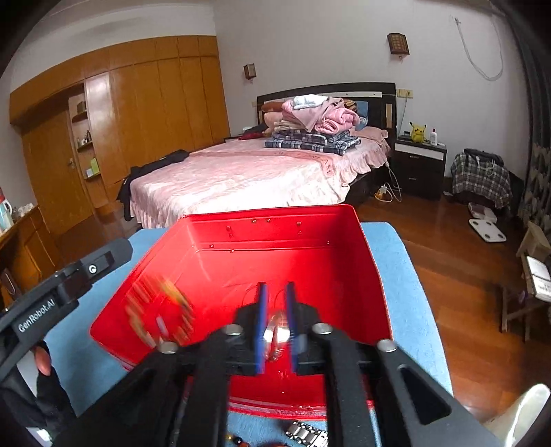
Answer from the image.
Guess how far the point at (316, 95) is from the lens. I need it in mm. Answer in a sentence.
Relative to the camera, the point at (316, 95) sits at a depth of 1105 mm.
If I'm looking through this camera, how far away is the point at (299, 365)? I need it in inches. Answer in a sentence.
Relative to the camera, the point at (299, 365) sits at a depth of 2.5 in.
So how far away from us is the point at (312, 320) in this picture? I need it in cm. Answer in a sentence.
The point at (312, 320) lies at roughly 8.6 cm from the camera.
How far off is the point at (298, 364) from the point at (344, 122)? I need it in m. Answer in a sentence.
In the real scene, the point at (344, 122) and the point at (298, 364) are separated by 1.311 m, point to point.
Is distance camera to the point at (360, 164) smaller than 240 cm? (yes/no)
Yes
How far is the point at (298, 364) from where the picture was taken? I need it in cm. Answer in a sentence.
The range from the camera to the point at (298, 364) is 6.4 cm.
